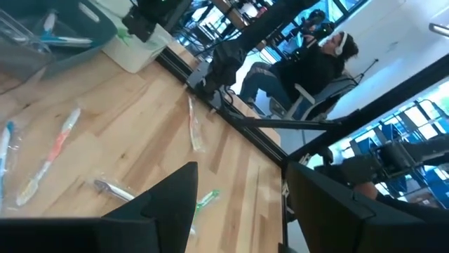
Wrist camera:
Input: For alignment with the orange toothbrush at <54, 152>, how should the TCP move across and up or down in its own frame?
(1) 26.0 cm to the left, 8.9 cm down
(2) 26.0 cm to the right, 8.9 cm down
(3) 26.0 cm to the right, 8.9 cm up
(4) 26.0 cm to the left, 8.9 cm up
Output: (1)
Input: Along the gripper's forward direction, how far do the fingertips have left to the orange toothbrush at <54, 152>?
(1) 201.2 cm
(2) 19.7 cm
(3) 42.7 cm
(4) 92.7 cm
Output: (2)
